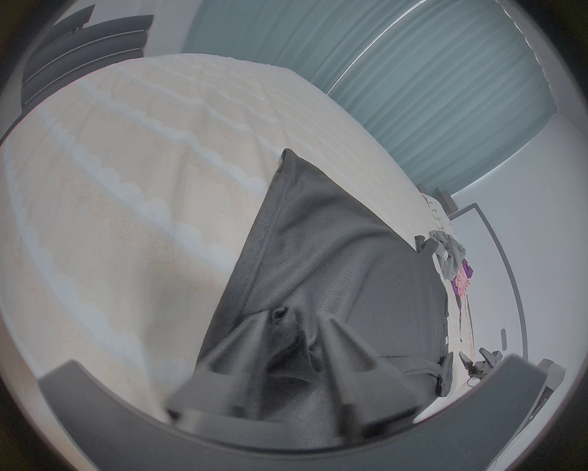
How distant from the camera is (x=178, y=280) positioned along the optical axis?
81mm

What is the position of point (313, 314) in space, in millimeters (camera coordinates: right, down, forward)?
(16, 61, 115)

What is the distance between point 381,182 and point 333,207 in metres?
0.339

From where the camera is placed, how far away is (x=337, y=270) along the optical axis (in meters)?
0.149

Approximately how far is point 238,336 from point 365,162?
513 mm

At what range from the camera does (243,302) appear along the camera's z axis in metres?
0.095

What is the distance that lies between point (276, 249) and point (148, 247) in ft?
0.294

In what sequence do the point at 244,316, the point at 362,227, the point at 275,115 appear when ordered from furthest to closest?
the point at 275,115 > the point at 362,227 > the point at 244,316

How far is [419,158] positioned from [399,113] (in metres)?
0.498

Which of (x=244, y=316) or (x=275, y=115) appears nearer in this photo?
(x=244, y=316)

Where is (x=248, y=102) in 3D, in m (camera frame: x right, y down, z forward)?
(-0.079, -0.235, 0.224)

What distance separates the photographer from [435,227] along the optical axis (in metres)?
0.857

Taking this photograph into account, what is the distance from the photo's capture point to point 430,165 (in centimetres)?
124.6

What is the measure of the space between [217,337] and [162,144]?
16.4 cm

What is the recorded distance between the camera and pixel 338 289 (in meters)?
0.140

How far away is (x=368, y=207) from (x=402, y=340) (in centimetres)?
22.7

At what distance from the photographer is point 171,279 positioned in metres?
0.079

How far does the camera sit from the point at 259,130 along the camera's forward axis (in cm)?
19.5

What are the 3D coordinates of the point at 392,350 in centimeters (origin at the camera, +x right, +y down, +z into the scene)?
(11.7, 13.6, 14.2)

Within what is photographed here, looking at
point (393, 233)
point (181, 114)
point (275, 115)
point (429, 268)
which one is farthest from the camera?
point (429, 268)

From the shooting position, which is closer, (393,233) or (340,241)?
(340,241)

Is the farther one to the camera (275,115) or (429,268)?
(429,268)

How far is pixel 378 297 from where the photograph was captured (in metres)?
0.172
